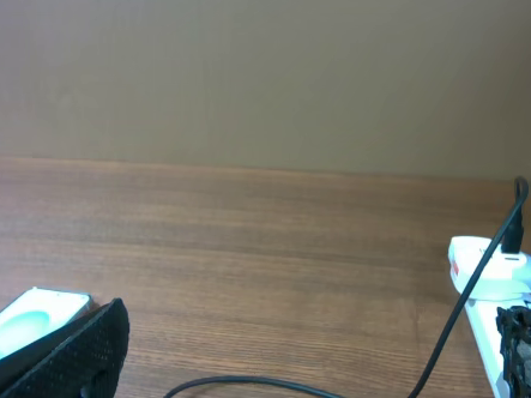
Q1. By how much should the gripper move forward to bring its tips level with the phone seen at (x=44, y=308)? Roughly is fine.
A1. 190 millimetres.

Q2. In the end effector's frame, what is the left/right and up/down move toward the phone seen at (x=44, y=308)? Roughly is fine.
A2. Left by 242 millimetres, down by 174 millimetres.

